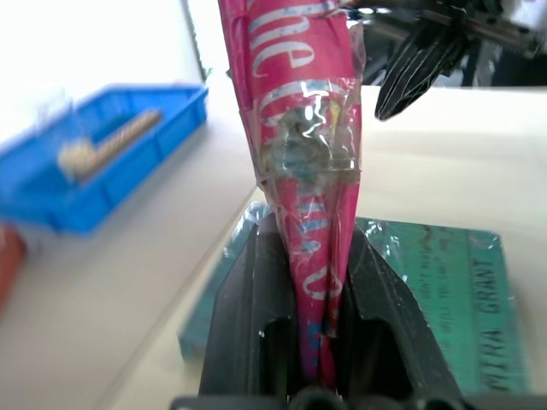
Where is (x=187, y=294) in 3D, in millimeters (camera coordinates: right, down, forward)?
(-82, 84, 321)

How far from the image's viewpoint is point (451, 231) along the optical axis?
1.001 feet

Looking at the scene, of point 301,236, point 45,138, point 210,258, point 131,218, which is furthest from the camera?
point 45,138

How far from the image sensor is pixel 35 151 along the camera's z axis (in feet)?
1.655

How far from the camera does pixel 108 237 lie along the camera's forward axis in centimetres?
40.0

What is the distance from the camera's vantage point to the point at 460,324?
240 mm

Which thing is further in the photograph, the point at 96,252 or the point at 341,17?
the point at 96,252

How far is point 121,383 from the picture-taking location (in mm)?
262

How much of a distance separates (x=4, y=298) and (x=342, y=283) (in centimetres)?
40.3

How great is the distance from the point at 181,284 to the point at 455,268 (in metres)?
0.249

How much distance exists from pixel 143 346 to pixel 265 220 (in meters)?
0.264

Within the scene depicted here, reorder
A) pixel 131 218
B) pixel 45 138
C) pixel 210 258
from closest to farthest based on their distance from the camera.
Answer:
pixel 210 258 < pixel 131 218 < pixel 45 138

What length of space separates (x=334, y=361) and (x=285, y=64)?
2.20 inches

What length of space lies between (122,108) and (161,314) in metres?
0.512

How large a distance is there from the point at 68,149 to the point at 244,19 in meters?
0.572

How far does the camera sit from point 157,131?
1.597 ft

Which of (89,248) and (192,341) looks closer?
(192,341)

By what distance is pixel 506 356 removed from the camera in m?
0.219

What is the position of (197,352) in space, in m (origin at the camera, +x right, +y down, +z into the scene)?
(-0.062, 0.119, 0.274)

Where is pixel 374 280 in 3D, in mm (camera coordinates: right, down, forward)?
(19, 14, 62)

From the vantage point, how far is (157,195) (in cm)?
45.4

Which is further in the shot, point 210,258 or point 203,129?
point 203,129

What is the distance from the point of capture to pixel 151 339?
0.289m
